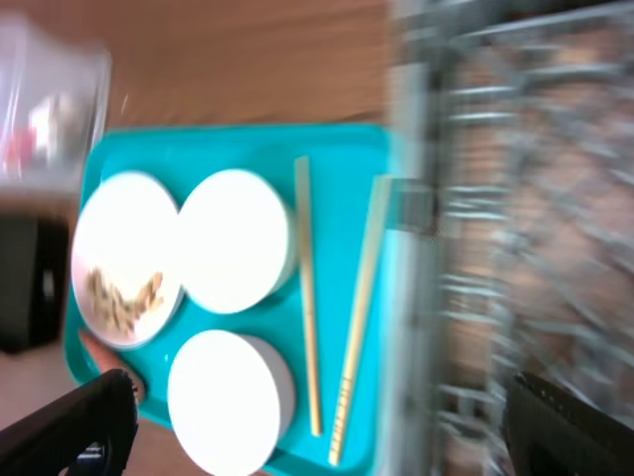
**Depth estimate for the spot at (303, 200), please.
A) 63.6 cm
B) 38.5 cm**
B) 38.5 cm

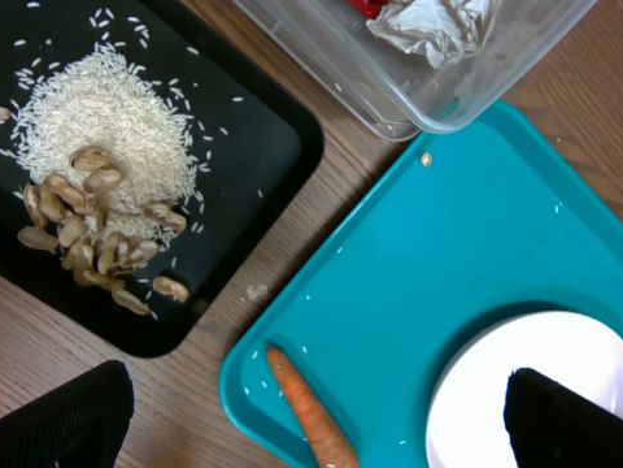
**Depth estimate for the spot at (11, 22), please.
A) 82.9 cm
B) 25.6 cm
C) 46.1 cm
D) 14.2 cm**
B) 25.6 cm

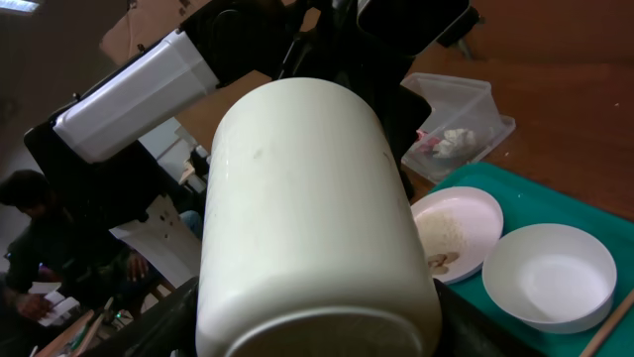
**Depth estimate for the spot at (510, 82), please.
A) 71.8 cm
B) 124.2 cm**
A) 71.8 cm

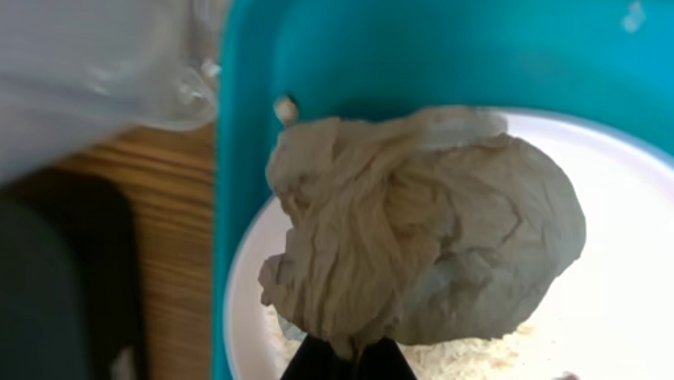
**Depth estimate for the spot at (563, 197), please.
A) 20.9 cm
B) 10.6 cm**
B) 10.6 cm

